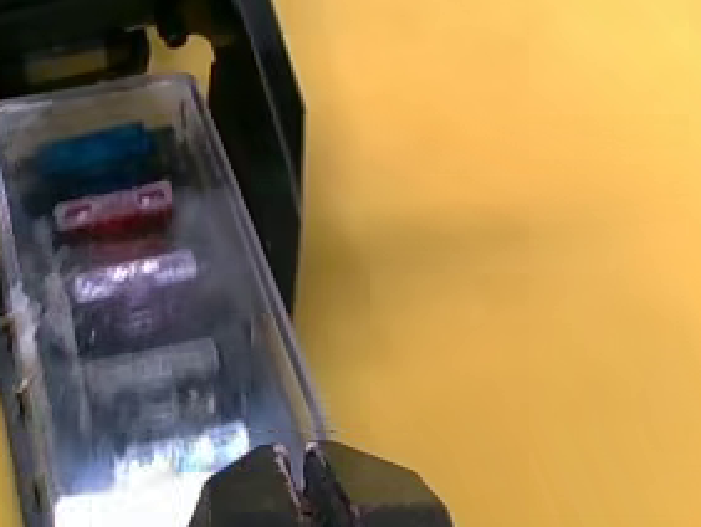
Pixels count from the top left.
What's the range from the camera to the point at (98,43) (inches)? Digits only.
8

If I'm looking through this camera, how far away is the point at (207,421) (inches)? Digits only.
6

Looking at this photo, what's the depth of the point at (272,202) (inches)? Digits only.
7

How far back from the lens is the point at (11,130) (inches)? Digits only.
6

